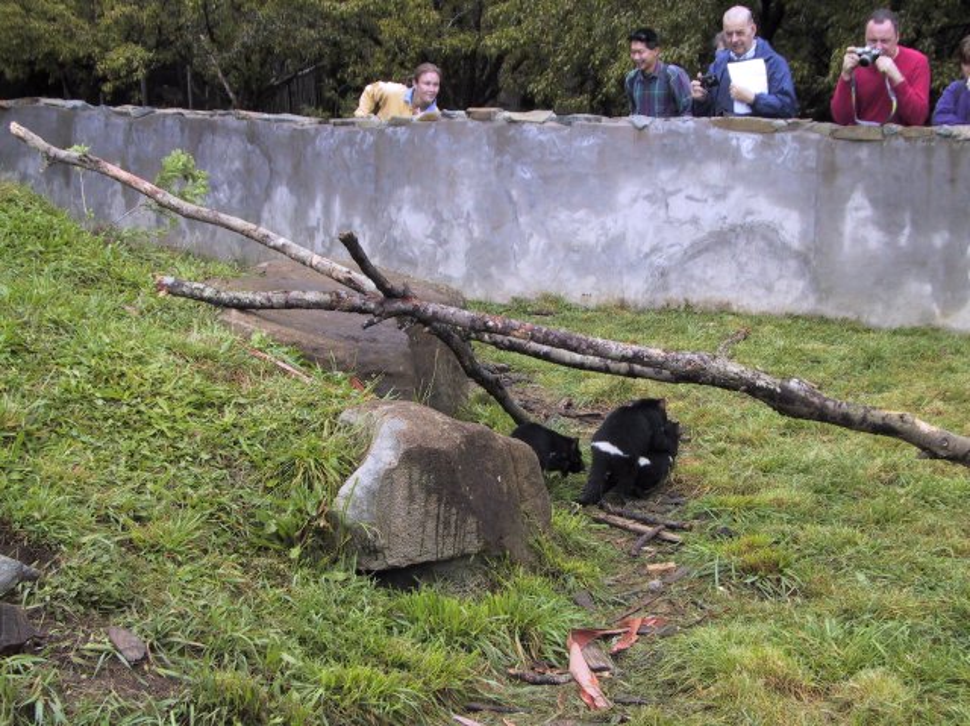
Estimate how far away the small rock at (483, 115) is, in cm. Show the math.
Edges: (465, 112), (502, 112)
Real size ~ 33.2 cm
Apparent size = 502 - 465 = 37 px
Focal length ~ 1180 px
Depth = focal length * real size / apparent size = 1180 * 33.2 / 37 = 1058.8 cm
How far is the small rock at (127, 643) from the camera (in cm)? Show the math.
Edges: (112, 625), (143, 660)
Real size ~ 15.0 cm
Apparent size = sqrt((143 - 112)**2 + (660 - 625)**2) = 47 px
Depth = focal length * real size / apparent size = 1180 * 15.0 / 47 = 376.6 cm
